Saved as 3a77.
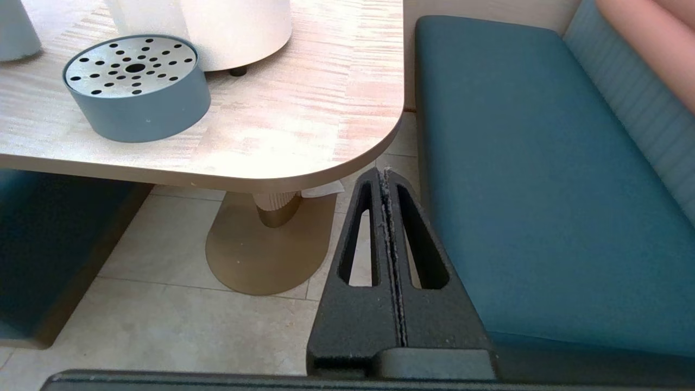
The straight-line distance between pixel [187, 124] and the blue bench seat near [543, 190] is 65.4 cm.
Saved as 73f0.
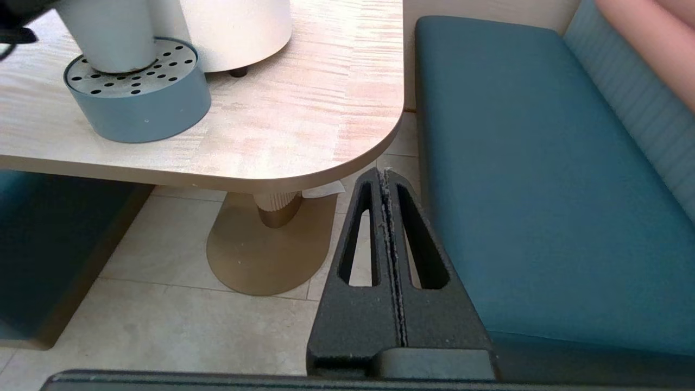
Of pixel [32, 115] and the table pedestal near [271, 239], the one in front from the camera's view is pixel [32, 115].
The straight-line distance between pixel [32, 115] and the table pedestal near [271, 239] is 79.3 cm.
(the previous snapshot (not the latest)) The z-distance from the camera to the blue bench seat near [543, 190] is 69.1 cm.
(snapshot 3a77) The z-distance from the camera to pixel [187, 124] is 34.8 cm.
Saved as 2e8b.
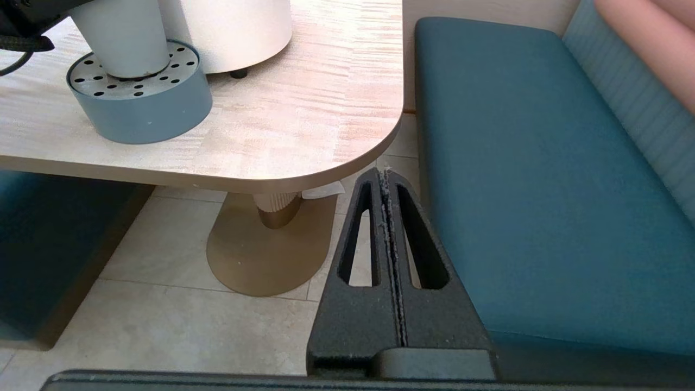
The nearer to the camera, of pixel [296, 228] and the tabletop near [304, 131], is the tabletop near [304, 131].
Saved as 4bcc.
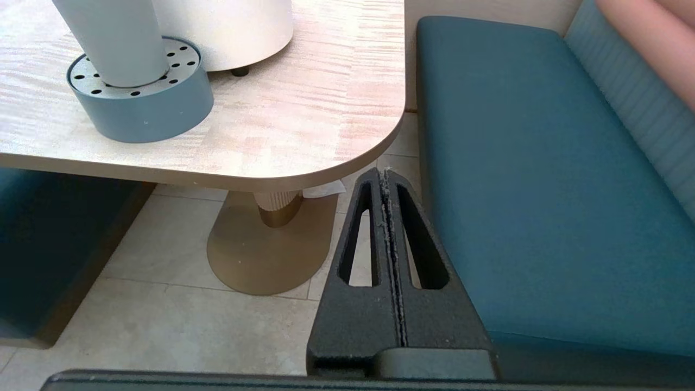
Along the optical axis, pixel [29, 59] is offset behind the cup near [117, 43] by 11.3 cm.
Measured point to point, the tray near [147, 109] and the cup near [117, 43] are 5.6 cm apart.
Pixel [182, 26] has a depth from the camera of 36.2 cm.
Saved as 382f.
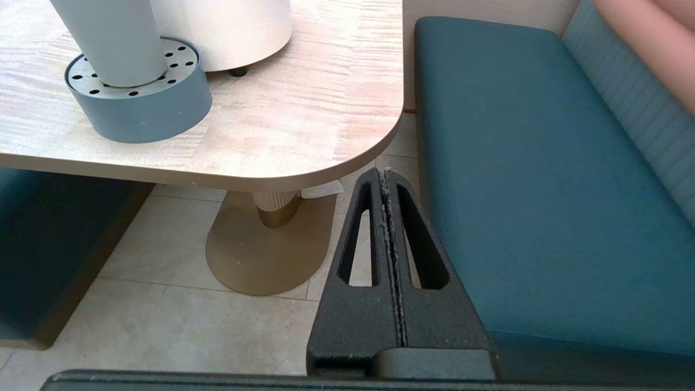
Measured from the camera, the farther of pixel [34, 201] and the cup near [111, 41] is pixel [34, 201].
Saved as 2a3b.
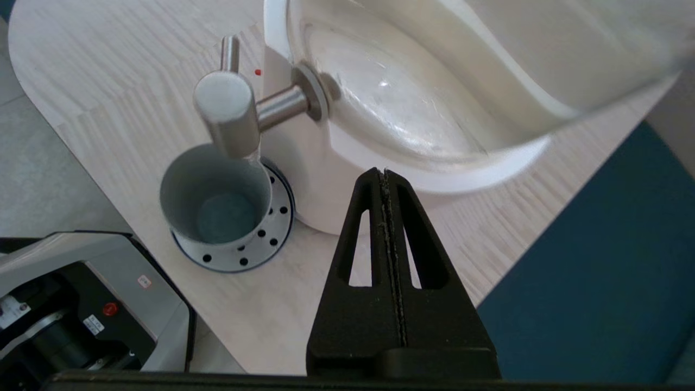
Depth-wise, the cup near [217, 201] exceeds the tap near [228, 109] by 20.5 cm.
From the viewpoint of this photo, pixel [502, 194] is 48.9 cm away.
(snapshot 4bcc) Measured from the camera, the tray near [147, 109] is 31.3 cm away.
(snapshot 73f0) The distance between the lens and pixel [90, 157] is 31.8 cm.
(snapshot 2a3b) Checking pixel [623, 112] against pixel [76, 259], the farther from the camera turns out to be pixel [76, 259].
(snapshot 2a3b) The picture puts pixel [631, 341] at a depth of 80.9 cm.
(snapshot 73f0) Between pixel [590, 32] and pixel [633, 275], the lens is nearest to pixel [633, 275].
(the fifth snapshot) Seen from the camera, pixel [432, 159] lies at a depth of 78.1 cm.
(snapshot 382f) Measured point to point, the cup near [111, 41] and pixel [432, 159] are 63.0 cm apart.
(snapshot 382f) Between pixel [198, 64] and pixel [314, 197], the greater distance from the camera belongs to pixel [314, 197].
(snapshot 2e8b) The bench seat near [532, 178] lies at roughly 71.5 cm from the camera.
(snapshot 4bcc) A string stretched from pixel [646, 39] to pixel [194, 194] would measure 137.6 cm.
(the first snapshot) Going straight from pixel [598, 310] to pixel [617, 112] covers 64.3 cm.
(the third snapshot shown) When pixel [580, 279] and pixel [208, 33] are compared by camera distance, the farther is pixel [580, 279].
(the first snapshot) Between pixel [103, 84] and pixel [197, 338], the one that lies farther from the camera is pixel [197, 338].
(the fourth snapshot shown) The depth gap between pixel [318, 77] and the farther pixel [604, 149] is 35.1 cm.
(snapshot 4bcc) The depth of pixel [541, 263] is 58.5 cm.
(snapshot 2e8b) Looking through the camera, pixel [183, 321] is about 94.3 cm away.
